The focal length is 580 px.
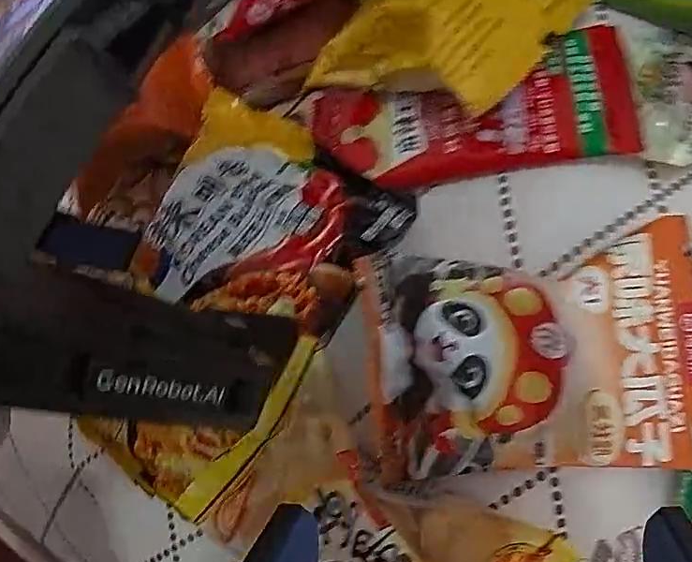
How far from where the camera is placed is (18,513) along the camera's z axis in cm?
24.3

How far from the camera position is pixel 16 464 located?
24.9 cm

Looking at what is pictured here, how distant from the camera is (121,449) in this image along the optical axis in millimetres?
205

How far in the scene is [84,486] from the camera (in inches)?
9.16

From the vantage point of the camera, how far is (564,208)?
0.647ft

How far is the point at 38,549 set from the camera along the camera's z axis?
23.6 cm

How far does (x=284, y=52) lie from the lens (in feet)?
0.745

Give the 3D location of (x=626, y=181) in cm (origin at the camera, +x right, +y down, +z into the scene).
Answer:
(10.1, -3.9, 19.2)

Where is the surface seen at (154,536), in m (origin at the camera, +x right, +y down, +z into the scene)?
(-0.085, 0.101, 0.215)

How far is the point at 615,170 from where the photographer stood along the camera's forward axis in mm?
195

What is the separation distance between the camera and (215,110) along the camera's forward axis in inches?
8.52
